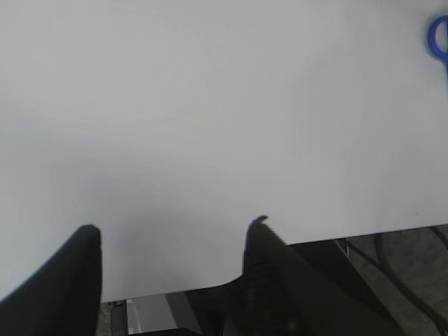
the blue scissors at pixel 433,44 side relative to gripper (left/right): right
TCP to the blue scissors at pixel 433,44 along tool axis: 10.1 inches
